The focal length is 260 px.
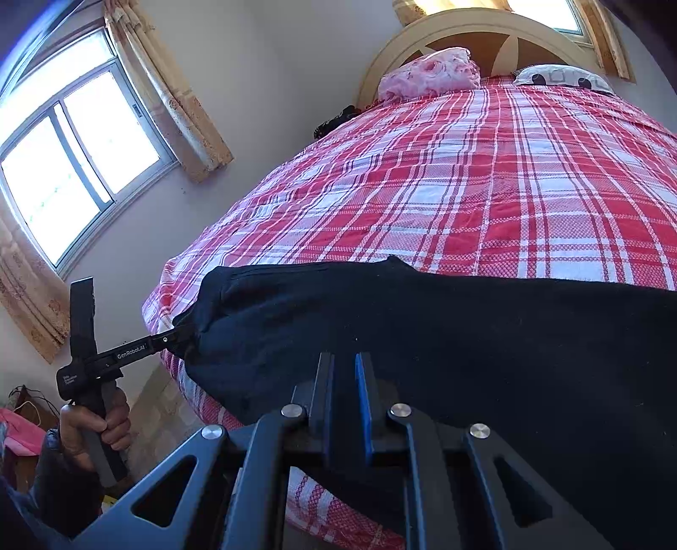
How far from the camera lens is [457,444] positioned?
63 millimetres

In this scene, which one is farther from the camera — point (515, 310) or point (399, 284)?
point (399, 284)

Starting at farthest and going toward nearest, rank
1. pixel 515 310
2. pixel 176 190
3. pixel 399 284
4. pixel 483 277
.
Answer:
1. pixel 176 190
2. pixel 399 284
3. pixel 483 277
4. pixel 515 310

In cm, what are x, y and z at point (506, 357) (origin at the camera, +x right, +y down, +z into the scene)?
(9.1, 3.6, 12.0)

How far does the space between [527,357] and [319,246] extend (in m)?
0.25

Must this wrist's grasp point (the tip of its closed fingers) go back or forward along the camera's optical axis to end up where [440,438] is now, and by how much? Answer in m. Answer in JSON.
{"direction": "back", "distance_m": 0.063}

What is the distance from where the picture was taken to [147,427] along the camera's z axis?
1.02m

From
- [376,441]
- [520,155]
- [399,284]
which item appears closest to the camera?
[376,441]

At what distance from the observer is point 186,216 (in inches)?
51.46

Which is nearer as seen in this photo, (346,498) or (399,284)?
(346,498)

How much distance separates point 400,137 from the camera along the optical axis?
1.620 feet

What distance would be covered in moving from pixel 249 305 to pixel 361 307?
0.413ft

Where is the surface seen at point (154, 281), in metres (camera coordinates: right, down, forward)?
(-1.071, -0.056, 1.212)

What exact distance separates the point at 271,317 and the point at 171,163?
1.55 metres

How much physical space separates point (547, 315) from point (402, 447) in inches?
4.85

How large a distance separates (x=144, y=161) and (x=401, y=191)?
1607 millimetres

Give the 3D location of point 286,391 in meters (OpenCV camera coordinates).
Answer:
(-0.039, 0.071, 0.172)

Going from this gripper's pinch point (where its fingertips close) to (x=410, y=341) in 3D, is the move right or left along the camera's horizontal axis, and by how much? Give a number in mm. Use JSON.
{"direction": "right", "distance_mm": 42}

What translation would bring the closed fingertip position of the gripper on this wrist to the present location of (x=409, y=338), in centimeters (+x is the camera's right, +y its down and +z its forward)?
(4.2, -0.6, 3.2)

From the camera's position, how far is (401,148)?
44.4 centimetres

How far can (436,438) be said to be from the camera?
0.204ft

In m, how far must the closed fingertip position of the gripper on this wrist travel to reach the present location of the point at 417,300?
0.08

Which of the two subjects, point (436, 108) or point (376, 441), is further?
point (436, 108)

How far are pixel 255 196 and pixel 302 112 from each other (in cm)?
174.0

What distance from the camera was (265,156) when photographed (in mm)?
1643

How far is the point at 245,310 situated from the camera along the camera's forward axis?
0.25 meters

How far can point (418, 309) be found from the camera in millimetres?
171
